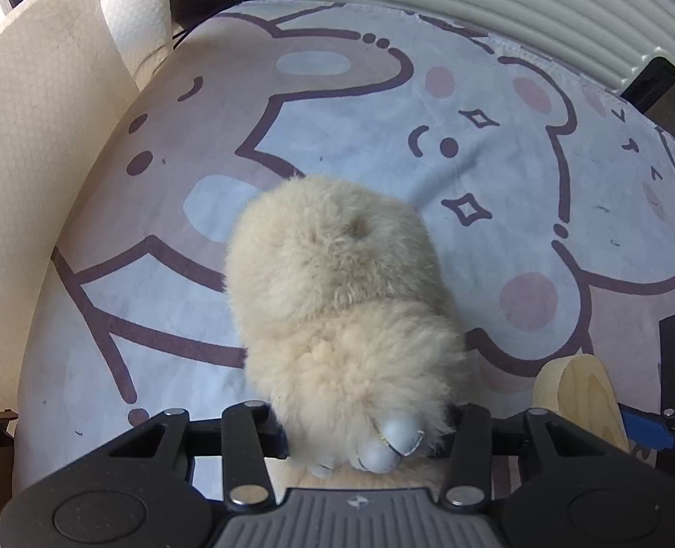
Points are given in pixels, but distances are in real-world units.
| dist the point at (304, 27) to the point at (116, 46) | 187 mm. |
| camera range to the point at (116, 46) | 255 mm. |
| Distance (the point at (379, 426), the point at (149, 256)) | 189 mm. |
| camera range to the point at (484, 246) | 228 mm. |
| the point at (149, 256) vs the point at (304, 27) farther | The point at (304, 27). |
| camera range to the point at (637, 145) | 298 mm. |
